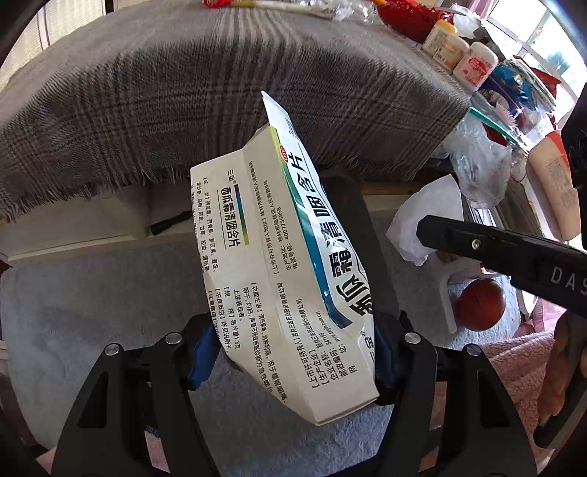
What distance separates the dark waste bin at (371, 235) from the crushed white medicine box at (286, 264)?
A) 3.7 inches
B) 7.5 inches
B)
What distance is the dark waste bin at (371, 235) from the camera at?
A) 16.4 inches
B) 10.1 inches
B)
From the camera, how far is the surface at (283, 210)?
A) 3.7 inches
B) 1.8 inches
A)
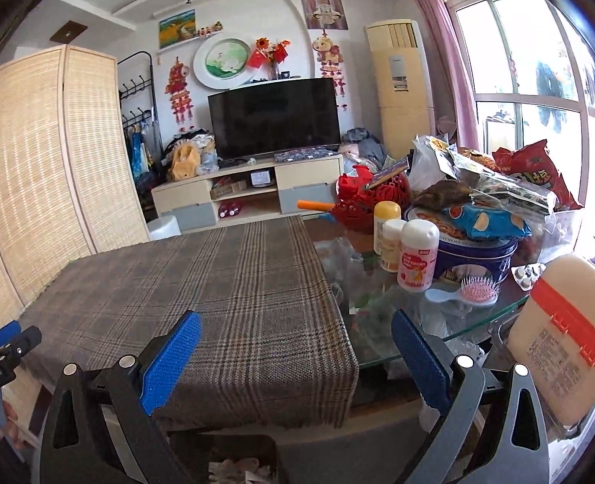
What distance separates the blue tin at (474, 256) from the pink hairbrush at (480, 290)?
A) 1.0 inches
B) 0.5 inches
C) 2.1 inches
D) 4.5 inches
C)
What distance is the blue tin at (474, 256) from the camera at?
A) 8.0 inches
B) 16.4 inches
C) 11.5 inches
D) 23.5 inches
C)
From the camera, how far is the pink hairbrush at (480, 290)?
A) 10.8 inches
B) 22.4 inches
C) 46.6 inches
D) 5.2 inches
A)
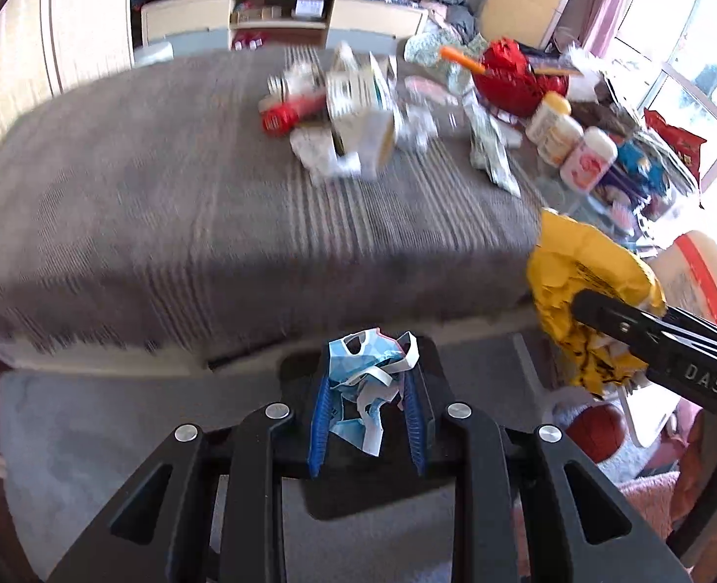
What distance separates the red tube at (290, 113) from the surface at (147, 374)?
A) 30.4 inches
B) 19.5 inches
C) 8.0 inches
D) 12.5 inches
B)
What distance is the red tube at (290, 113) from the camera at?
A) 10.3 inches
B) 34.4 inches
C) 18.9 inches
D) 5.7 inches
A)
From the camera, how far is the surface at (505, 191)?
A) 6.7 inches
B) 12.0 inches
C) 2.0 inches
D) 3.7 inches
B)
